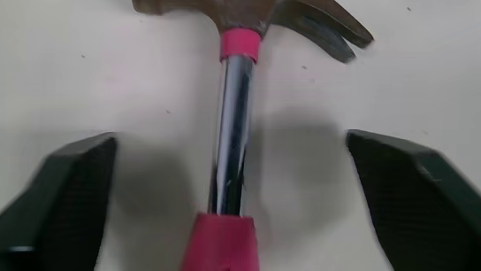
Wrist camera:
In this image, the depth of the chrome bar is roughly 95 mm.
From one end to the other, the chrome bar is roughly 44 mm.
